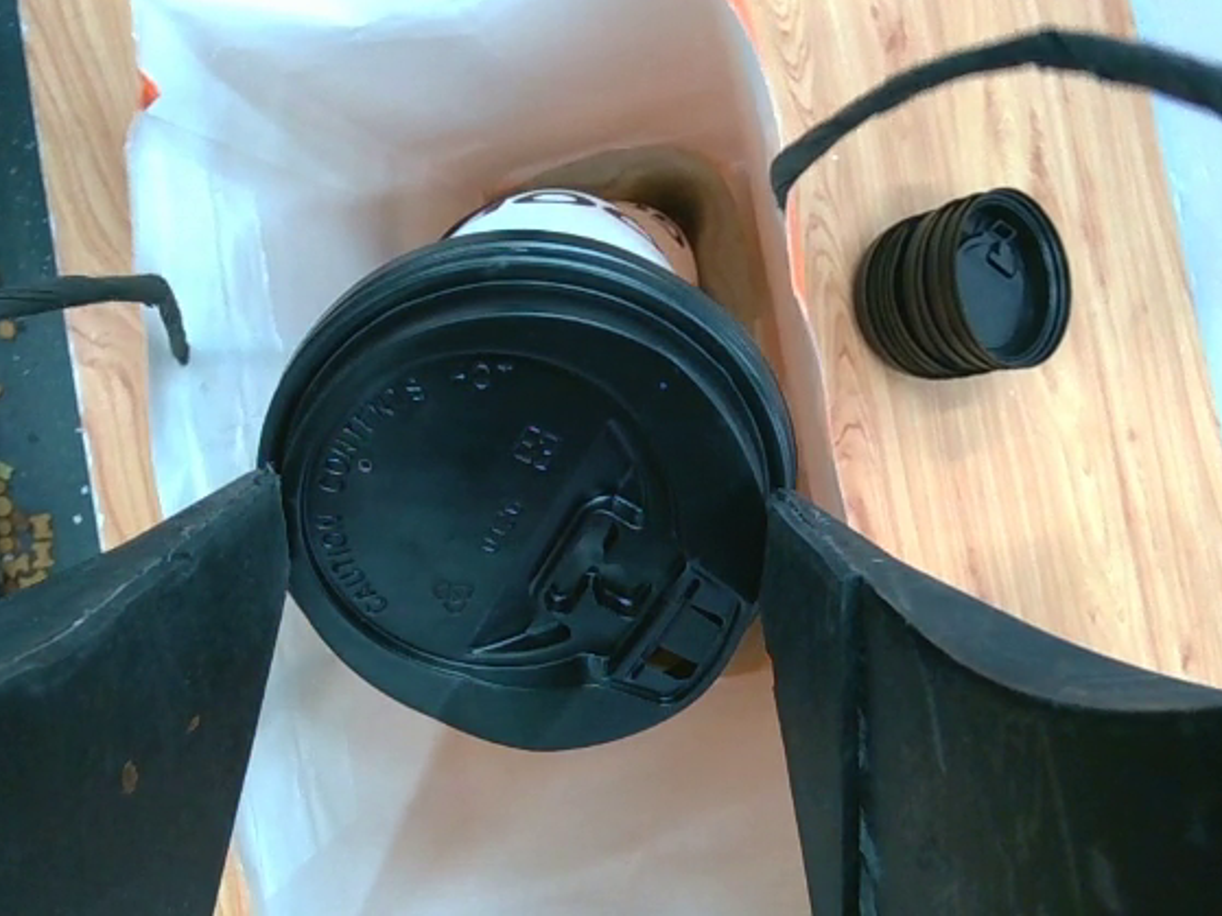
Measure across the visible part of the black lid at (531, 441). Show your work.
Actual span ≈ 7.9 cm
Endpoints: (452, 727), (588, 238)
Span in the image = sqrt((588 - 452)^2 + (727 - 238)^2) = 508 px
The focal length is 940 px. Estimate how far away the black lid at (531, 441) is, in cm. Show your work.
Depth = focal length * actual span / span in the image = 940 * 7.9 / 508 = 14.6 cm
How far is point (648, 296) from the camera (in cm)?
13.5
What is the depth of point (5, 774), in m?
0.073
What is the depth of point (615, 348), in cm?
13.3
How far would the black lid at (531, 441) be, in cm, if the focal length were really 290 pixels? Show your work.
Depth = focal length * actual span / span in the image = 290 * 7.9 / 508 = 4.5 cm
